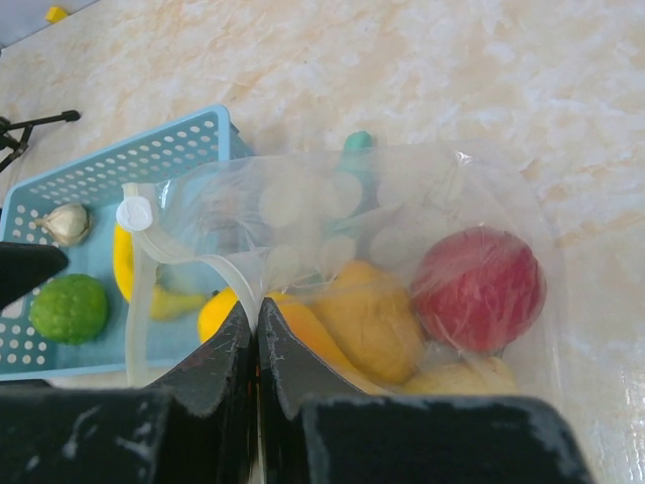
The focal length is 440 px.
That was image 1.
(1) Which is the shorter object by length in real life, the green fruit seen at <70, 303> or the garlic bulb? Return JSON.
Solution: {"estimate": "garlic bulb"}
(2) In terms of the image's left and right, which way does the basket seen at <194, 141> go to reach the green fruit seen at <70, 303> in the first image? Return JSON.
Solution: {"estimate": "left"}
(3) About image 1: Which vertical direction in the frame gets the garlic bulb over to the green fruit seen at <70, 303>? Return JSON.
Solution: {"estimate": "down"}
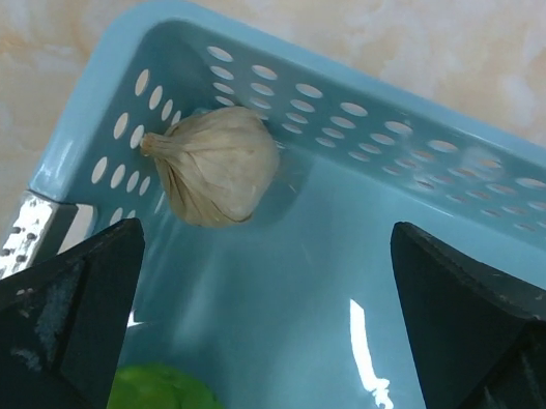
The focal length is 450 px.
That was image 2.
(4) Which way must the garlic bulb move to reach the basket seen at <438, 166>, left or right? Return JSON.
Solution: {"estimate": "right"}
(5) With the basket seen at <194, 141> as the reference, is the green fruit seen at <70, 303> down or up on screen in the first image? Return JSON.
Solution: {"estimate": "down"}
